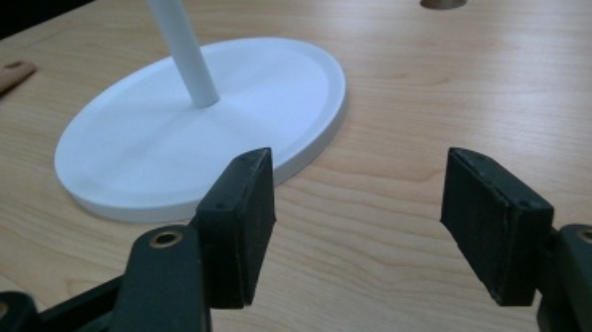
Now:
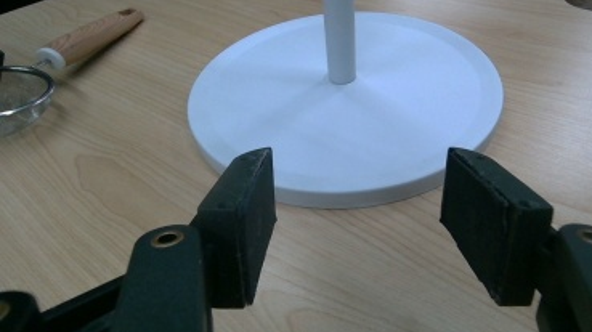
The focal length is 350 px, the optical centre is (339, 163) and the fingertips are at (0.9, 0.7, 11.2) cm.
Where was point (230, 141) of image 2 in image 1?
[95, 176]
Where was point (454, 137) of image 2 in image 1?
[298, 135]
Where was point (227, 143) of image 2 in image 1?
[90, 178]
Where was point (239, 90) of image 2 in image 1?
[110, 128]
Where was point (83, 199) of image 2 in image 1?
out of view
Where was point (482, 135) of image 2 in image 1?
[319, 131]
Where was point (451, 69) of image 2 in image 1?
[304, 78]
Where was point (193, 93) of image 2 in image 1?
[63, 138]
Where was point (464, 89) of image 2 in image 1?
[313, 93]
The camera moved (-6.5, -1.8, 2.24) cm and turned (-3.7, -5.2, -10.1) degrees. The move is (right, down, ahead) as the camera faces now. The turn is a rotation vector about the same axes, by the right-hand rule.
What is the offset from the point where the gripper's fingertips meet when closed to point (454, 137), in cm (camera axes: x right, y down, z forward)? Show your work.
In image 1: (298, 135)
Lens distortion: small
With the camera's turn undone = (298, 135) rotated by (3.7, 5.2, 10.1) degrees = (337, 108)
Shift in x = 337 − 454 = -117 px
Pixels from centre = 337 − 339 = -2 px
Depth = (focal length × move right − pixels from centre × move ahead) ÷ shift = (350 × (-6.5) − (-2) × 2.24) ÷ (-117) = (-2275 − (-4.48)) ÷ (-117) = -2270.52 ÷ (-117) = 19.4 cm
Right of the camera = (x − centre x) × depth ÷ focal length = (454 − 339) × 19.4 ÷ 350 = 6.4 cm
Down from the camera = (y − centre y) × depth ÷ focal length = (137 − 163) × 19.4 ÷ 350 = -1.4 cm
Offset = (right, down, depth) − fingertips = (6.4, -1.4, 19.4) − (0.9, 0.7, 11.2) = (5.5, -2.1, 8.2) cm
If I closed now, would that point be between the fingertips? no
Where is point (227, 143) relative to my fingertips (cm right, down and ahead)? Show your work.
In image 1: (90, 178)
Lens distortion: small
With the camera's turn undone = (90, 178) rotated by (3.7, 5.2, 10.1) degrees = (137, 116)
Shift in x = 137 − 227 = -90 px
Pixels from centre = 137 − 339 = -202 px
Depth = (focal length × move right − pixels from centre × move ahead) ÷ shift = (350 × (-6.5) − (-202) × 2.24) ÷ (-90) = (-2275 − (-452.48)) ÷ (-90) = -1822.52 ÷ (-90) = 20.3 cm
Right of the camera = (x − centre x) × depth ÷ focal length = (227 − 339) × 20.3 ÷ 350 = -6.5 cm
Down from the camera = (y − centre y) × depth ÷ focal length = (143 − 163) × 20.3 ÷ 350 = -1.2 cm
Offset = (right, down, depth) − fingertips = (-6.5, -1.2, 20.3) − (0.9, 0.7, 11.2) = (-7.4, -1.9, 9.1) cm
If I closed now, would that point be between the fingertips? no
